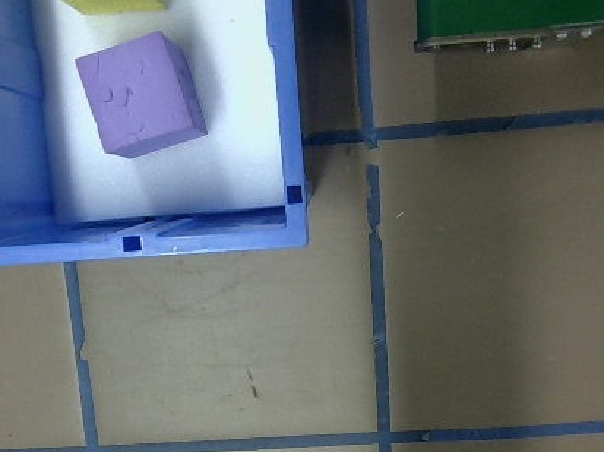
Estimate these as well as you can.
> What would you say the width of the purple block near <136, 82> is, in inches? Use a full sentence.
The span of the purple block near <136, 82> from edge to edge is 2.7in.
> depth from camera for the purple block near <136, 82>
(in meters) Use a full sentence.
Along the camera's viewing axis, the purple block near <136, 82> is 0.420m out.
